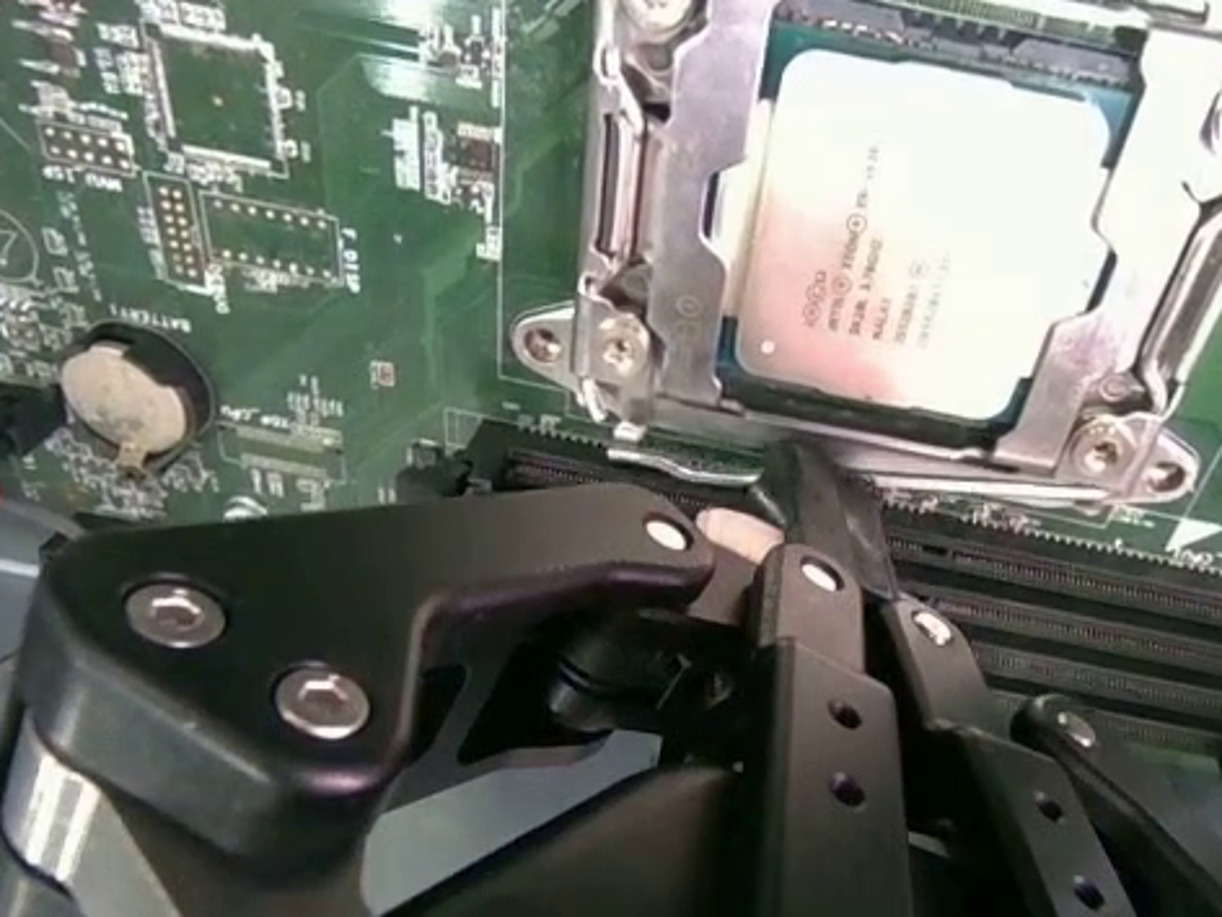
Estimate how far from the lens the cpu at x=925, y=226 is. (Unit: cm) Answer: 12.7 cm, roughly.
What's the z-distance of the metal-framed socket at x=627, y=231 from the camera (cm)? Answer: Its depth is about 13.5 cm.
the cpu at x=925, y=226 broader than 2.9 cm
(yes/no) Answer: yes
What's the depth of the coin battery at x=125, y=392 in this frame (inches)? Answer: Somewhere near 6.4 in.
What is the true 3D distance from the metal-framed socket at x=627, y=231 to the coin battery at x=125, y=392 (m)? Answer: About 0.088 m.
